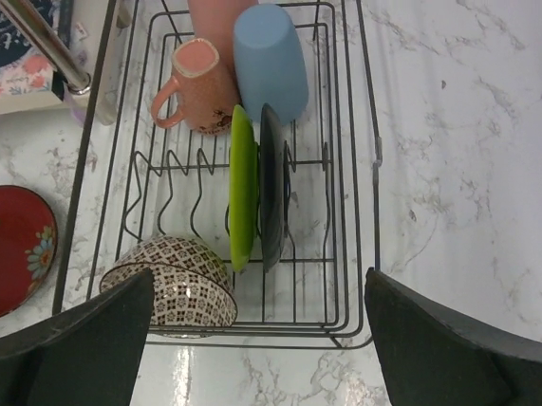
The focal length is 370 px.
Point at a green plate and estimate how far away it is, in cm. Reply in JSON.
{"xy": [242, 179], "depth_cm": 27.3}
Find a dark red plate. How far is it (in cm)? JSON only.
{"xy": [9, 223], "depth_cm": 43.6}
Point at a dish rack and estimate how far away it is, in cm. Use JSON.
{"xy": [166, 185], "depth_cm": 43.8}
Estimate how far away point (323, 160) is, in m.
0.424
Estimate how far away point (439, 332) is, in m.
0.086
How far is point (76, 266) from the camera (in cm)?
41.8
